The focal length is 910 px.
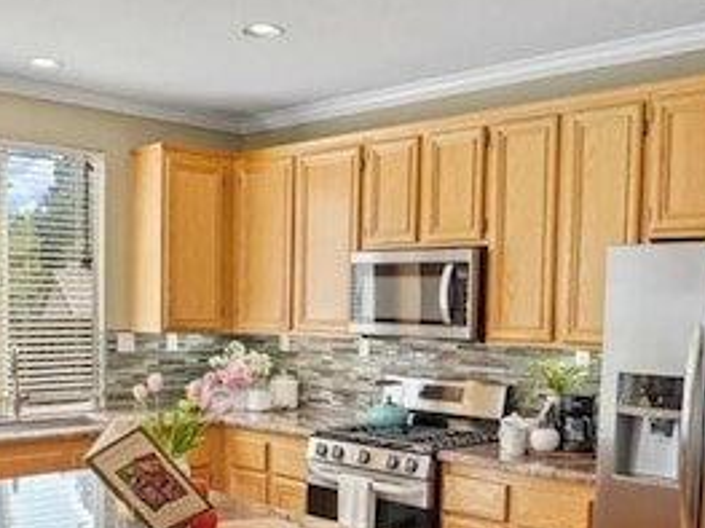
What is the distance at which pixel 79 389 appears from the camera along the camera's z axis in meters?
5.00

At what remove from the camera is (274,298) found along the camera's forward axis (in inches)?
198

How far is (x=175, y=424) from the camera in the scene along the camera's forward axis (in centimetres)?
232

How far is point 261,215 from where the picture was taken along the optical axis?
513cm

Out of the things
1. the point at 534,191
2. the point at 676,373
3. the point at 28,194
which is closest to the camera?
the point at 676,373

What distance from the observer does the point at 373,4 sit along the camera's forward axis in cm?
360

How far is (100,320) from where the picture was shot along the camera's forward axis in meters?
5.06

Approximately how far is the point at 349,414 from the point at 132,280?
1449 millimetres

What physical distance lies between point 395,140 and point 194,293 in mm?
1457

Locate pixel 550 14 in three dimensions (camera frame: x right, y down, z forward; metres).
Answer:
(0.76, -0.95, 3.72)

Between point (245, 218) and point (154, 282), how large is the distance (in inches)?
25.3

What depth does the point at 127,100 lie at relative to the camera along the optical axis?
5158 mm

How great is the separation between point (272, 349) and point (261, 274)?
0.59 m

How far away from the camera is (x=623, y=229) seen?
3.68 meters

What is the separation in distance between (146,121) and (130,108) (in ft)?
0.46

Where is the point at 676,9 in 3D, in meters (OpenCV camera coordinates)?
(1.22, -0.94, 3.64)

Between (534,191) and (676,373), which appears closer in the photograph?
(676,373)

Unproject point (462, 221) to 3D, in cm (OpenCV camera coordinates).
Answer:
(49, -18, 418)

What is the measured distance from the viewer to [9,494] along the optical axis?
263cm

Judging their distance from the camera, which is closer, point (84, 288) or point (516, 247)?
point (516, 247)

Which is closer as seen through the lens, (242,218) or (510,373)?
(510,373)

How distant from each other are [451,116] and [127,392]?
7.77ft

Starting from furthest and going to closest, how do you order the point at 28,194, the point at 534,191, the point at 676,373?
the point at 28,194
the point at 534,191
the point at 676,373
